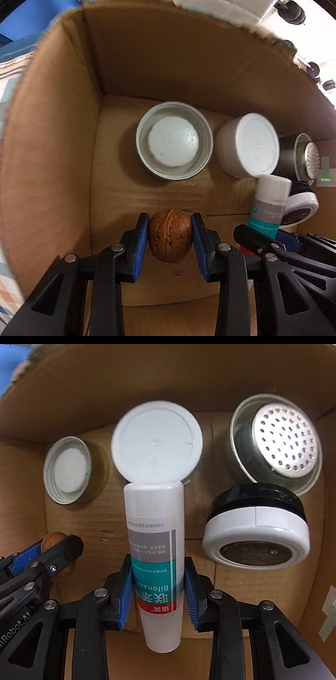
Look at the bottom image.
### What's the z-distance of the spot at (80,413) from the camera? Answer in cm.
about 9.9 cm

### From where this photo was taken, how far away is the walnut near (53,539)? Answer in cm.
about 11.3 cm

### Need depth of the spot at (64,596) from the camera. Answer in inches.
about 6.4 in

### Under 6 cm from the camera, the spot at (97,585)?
no

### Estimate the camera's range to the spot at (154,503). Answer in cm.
about 8.3 cm

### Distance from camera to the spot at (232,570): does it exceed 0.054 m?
yes

